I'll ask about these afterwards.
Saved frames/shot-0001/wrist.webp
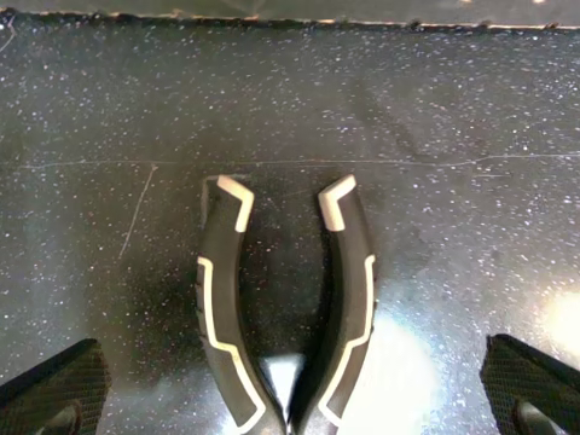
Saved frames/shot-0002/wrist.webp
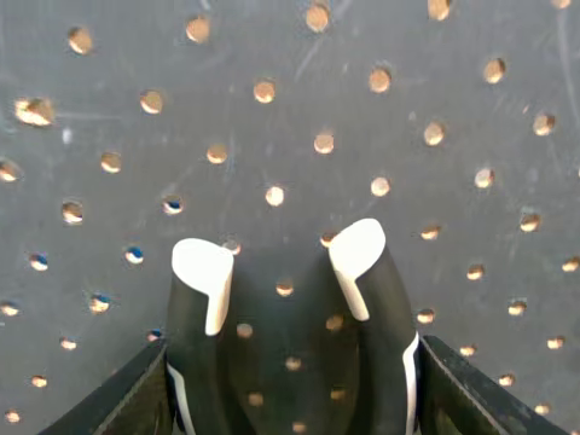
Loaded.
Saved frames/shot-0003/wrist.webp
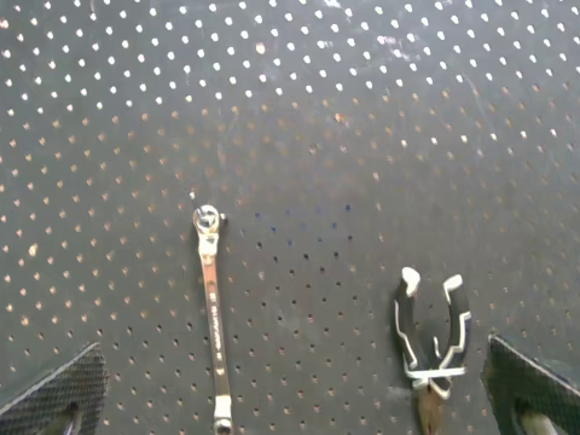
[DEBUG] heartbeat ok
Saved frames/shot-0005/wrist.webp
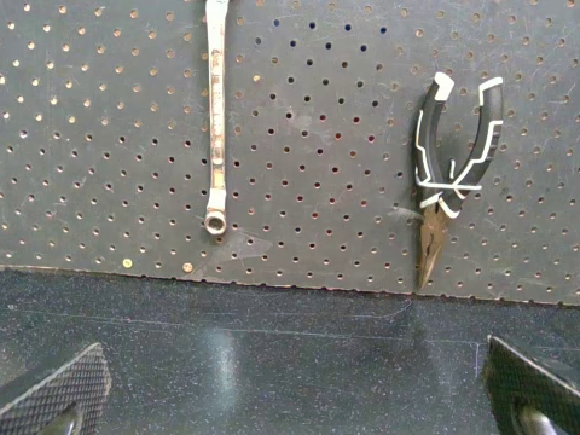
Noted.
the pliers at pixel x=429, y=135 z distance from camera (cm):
29.2
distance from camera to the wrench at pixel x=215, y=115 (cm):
29.4
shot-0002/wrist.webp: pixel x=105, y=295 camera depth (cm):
11.4
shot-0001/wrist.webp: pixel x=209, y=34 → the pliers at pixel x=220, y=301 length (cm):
8.6
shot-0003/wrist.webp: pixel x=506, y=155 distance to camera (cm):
33.6
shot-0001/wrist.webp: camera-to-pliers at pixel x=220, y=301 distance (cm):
11.6
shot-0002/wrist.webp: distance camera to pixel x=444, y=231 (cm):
10.8
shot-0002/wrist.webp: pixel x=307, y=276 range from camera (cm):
11.3
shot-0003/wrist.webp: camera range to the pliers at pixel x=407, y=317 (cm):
32.4
